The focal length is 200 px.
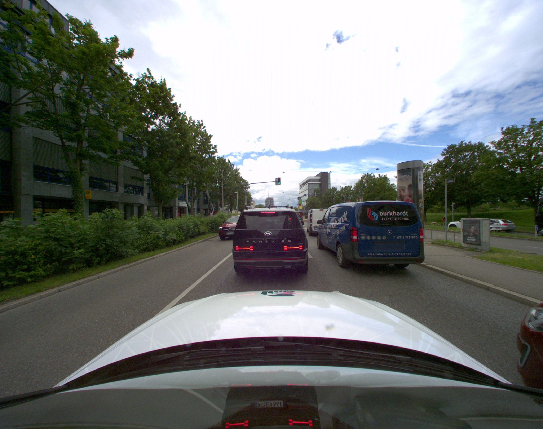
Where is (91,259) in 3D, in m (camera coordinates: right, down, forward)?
(-5.71, 1.43, 6.29)

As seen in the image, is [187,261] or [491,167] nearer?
[187,261]

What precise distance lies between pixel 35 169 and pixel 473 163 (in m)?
47.7

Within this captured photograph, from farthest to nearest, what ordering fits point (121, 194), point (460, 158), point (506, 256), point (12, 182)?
1. point (460, 158)
2. point (121, 194)
3. point (12, 182)
4. point (506, 256)

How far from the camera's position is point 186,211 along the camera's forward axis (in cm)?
3490

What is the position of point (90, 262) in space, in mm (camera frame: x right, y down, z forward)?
(-5680, 1499, 6255)

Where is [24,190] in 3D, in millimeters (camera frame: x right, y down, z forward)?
(-15378, -1360, 12454)

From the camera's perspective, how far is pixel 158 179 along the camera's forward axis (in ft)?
60.6

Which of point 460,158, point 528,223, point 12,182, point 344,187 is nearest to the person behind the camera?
point 12,182

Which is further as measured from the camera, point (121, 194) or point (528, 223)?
point (528, 223)

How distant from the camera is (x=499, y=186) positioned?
23.4 m

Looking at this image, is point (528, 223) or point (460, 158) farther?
point (460, 158)

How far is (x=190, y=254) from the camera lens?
28.4 ft

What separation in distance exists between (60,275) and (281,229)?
5929 millimetres

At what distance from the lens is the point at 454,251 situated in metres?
7.31

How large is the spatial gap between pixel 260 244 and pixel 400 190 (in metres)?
12.5

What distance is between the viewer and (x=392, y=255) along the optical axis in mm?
4963

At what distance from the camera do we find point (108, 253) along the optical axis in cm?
679

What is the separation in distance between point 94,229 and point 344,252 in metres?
7.35

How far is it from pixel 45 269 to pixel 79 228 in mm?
1316

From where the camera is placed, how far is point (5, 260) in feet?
14.1

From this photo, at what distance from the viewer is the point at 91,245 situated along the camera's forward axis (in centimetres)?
591

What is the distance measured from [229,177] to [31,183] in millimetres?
31711
